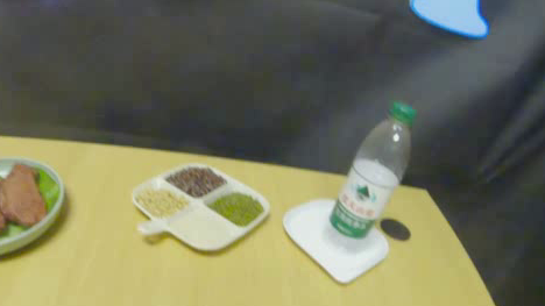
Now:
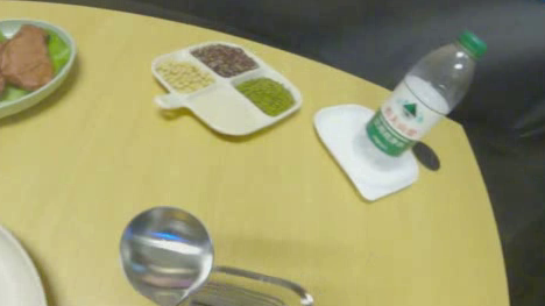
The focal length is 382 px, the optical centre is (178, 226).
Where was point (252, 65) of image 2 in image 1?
[220, 182]
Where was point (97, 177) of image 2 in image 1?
[95, 299]
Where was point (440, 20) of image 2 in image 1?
[380, 93]
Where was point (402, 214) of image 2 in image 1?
[379, 288]
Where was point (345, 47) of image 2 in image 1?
[302, 146]
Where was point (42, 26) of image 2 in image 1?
[31, 164]
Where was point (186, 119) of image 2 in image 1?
[168, 241]
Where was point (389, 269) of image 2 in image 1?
out of view
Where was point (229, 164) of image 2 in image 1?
[211, 276]
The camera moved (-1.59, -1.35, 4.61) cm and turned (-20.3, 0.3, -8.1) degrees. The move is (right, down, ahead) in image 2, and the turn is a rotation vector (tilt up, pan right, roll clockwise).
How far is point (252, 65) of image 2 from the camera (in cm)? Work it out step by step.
In image 1: (220, 182)
Lens distortion: too large to triangulate
Depth ≈ 47.8 cm
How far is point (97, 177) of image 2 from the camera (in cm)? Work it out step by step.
In image 1: (95, 299)
Lens distortion: too large to triangulate
Depth ≈ 36.0 cm
